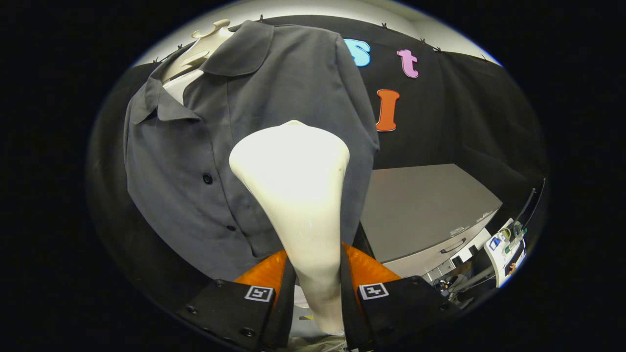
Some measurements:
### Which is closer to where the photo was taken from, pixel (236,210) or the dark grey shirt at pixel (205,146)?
the dark grey shirt at pixel (205,146)

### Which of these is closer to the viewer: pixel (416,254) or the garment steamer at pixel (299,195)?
the garment steamer at pixel (299,195)

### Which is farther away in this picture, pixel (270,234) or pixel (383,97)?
pixel (383,97)

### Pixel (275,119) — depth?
172 mm

